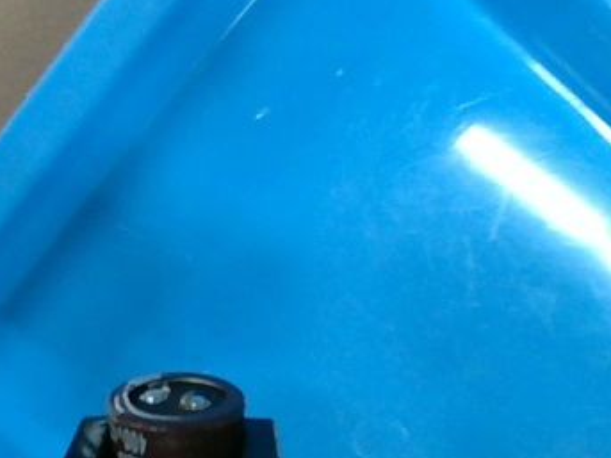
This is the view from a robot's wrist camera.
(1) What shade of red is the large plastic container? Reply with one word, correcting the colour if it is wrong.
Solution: Blue
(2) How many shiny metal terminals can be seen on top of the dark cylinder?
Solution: There are two shiny metal terminals on top of the dark cylinder.
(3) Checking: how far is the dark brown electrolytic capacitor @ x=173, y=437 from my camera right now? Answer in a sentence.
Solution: Its depth is about 133 mm.
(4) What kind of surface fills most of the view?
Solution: Most of the view is the smooth, shiny inside of a plastic tray or bin.
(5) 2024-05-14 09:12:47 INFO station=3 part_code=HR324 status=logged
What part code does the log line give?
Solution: The log line gives the part code HR324.
